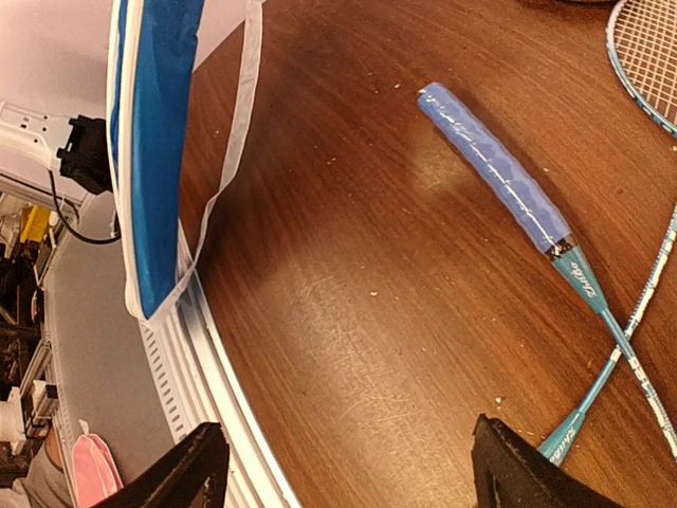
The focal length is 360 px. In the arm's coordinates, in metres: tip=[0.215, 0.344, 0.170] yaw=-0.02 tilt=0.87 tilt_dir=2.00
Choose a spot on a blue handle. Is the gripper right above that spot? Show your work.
Blue handle: pixel (497, 166)
Going straight down, the gripper lands at: (455, 399)
Offset right in the image ≈ 0.053 m
Offset up in the image ≈ 0.147 m
Image right, in the arm's axes = (cos(yaw), sin(yaw)) = (cos(-0.02), sin(-0.02)) = (1.000, -0.020)
Image up, in the arm's axes = (-sin(yaw), cos(yaw)) = (0.020, 1.000)
Move = offset right × image right + offset up × image up = 0.053 × (1.000, -0.020) + 0.147 × (0.020, 1.000) = (0.056, 0.146) m
New position = tip + move = (0.215, 0.344) + (0.056, 0.146) = (0.271, 0.490) m
Distance to move = √(0.056² + 0.146²) = 0.156 m
Lined up (within 0.02 m)? 0.156 ≥ 0.02, so no
